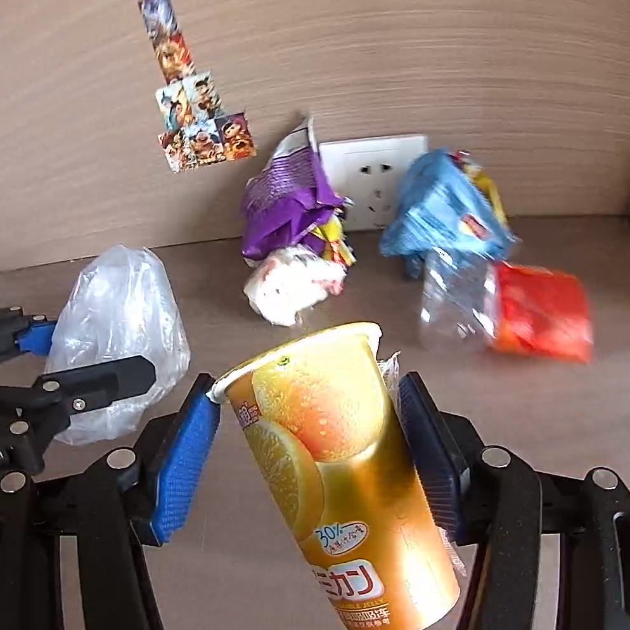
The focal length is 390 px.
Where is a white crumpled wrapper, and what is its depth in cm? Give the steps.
Pixel: (291, 288)
Endpoints: (254, 310), (325, 258)
Span in the image = √((325 - 254)² + (310 - 258)²) = 88 px
Actual span ≈ 5.7 cm
Depth = focal length × actual span / span in the image = 390 × 5.7 / 88 = 25.3 cm
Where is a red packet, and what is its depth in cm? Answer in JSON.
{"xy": [513, 310], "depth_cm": 18.6}
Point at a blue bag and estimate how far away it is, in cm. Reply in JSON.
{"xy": [443, 208], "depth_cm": 23.8}
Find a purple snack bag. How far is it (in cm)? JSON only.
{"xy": [288, 202], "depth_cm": 26.4}
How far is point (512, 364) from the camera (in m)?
0.20
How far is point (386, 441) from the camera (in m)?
0.09
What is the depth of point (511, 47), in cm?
22.3
